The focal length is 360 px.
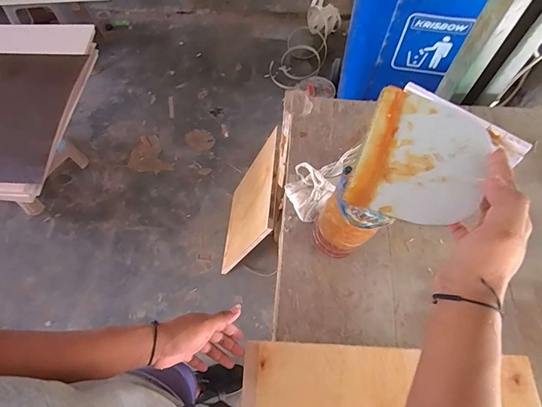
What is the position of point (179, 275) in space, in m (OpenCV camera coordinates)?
(-0.383, 0.301, 1.468)

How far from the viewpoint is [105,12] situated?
220.0 centimetres

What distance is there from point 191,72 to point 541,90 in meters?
1.619

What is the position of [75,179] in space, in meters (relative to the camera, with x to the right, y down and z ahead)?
(-0.942, -0.117, 1.664)

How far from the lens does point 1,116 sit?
3.529 ft

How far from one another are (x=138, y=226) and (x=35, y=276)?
46.8cm

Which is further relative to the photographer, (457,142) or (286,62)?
(286,62)

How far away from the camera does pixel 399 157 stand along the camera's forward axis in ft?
1.205

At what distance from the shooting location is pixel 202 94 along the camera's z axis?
1.975 m

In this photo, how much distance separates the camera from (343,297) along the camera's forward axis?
24.57 inches

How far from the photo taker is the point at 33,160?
1.000m

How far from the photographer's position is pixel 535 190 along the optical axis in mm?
724

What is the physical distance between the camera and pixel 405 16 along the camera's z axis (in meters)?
1.109

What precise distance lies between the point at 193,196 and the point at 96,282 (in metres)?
0.543

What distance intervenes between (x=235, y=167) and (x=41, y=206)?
91.6 cm

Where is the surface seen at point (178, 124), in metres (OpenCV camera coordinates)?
(-0.492, -0.415, 1.849)

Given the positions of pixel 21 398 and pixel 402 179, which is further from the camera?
pixel 402 179

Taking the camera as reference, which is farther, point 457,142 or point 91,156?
point 91,156

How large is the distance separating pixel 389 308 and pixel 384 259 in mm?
86

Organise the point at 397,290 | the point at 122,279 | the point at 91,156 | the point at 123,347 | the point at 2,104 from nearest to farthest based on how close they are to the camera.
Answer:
1. the point at 123,347
2. the point at 397,290
3. the point at 2,104
4. the point at 122,279
5. the point at 91,156

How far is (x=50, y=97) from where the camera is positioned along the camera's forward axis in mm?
1125

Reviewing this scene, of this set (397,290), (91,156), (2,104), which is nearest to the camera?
(397,290)

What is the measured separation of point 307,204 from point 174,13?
2.168m
